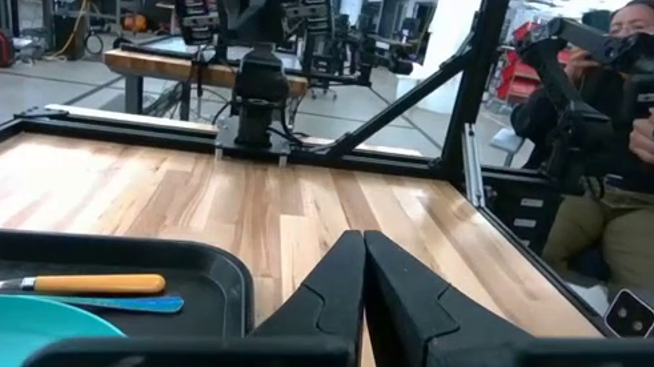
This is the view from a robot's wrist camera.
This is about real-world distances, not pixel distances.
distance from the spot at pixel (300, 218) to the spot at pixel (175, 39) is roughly 2010 mm
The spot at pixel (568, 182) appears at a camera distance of 824 mm.
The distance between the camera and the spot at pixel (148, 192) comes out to 558 mm.
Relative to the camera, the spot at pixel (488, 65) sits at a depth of 722 mm.
